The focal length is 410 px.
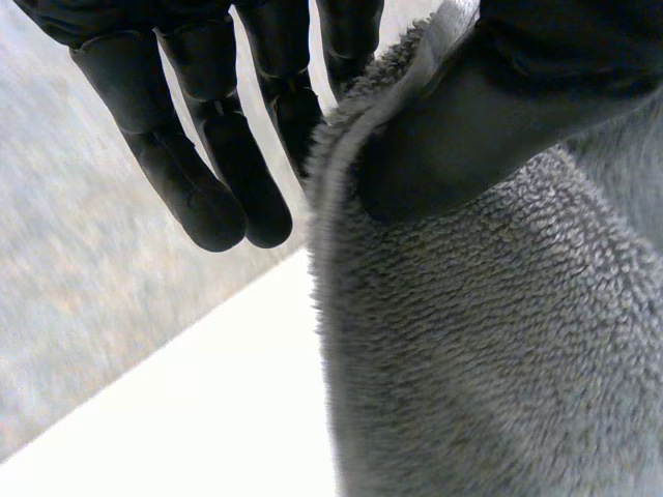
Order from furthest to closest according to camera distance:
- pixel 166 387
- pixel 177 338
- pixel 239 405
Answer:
pixel 177 338
pixel 166 387
pixel 239 405

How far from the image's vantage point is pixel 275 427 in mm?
396

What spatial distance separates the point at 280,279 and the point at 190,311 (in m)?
0.160

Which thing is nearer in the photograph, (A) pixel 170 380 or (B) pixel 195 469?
(B) pixel 195 469

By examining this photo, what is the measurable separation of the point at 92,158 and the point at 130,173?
52 millimetres

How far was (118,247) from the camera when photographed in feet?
2.022

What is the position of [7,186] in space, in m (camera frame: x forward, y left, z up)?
(0.544, 0.438, 0.088)

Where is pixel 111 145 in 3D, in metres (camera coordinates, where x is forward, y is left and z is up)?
(0.592, 0.324, 0.156)

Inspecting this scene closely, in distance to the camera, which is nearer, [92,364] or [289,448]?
[289,448]

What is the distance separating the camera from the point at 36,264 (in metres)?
0.571

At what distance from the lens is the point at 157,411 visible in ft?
1.681

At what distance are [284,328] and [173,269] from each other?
239 mm

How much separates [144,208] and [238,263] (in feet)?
0.572

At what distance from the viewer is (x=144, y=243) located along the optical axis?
632 millimetres

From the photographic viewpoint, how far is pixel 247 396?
456 mm

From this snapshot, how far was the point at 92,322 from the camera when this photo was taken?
0.615m

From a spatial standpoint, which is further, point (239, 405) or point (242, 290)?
point (242, 290)

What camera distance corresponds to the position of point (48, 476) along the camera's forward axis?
0.503 meters

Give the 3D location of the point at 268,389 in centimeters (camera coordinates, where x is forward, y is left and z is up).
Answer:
(44.7, 7.0, -15.2)

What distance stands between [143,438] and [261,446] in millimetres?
186

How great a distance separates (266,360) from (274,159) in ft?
1.195

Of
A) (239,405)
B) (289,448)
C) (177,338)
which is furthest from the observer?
(177,338)

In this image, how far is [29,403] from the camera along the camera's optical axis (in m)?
0.594
